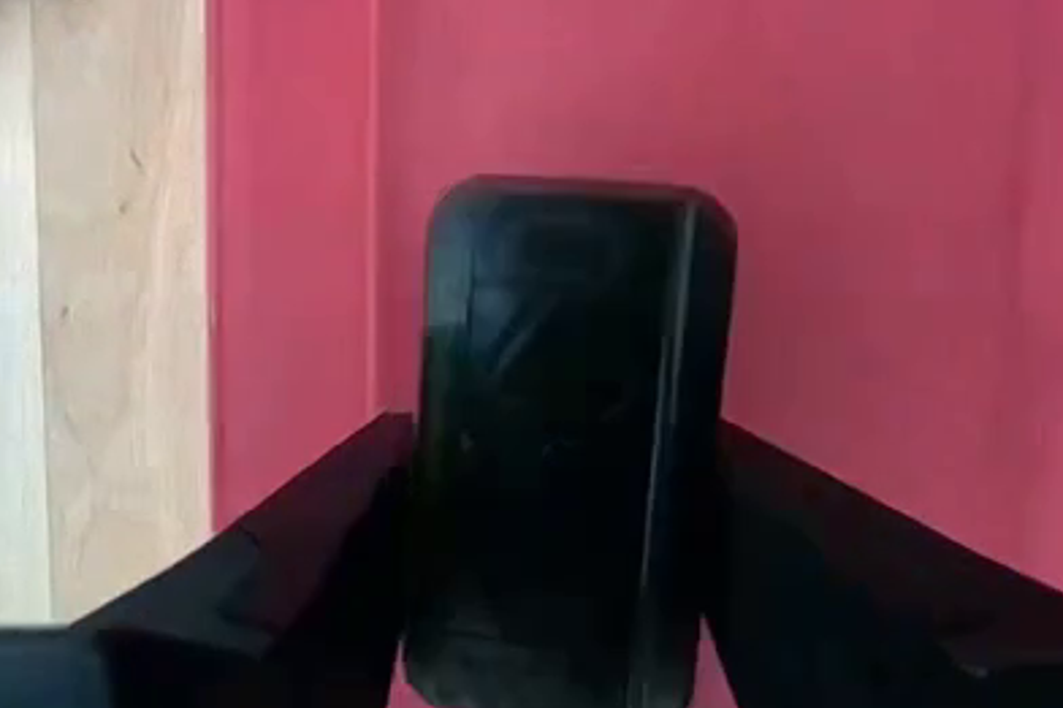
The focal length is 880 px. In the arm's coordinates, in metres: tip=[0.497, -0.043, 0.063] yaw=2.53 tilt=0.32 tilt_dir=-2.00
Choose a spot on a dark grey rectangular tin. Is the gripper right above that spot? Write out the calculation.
Dark grey rectangular tin: at (568, 446)
Where the gripper would land: (542, 464)
Gap right in the image ≈ 0.002 m
Gap up in the image ≈ 0.006 m
Image right, in the arm's axes = (cos(yaw), sin(yaw)) = (cos(2.53), sin(2.53)) = (-0.819, 0.574)
Image up, in the arm's axes = (-sin(yaw), cos(yaw)) = (-0.574, -0.819)
Move = gap right × image right + gap up × image up = 0.002 × (-0.819, 0.574) + 0.006 × (-0.574, -0.819) = (-0.005, -0.004) m
Target = tip + move = (0.497, -0.043) + (-0.005, -0.004) = (0.492, -0.047) m
Distance to move = √((-0.005)² + (-0.004)²) = 0.006 m
Lined up (within 0.02 m)? 0.006 < 0.02, so yes
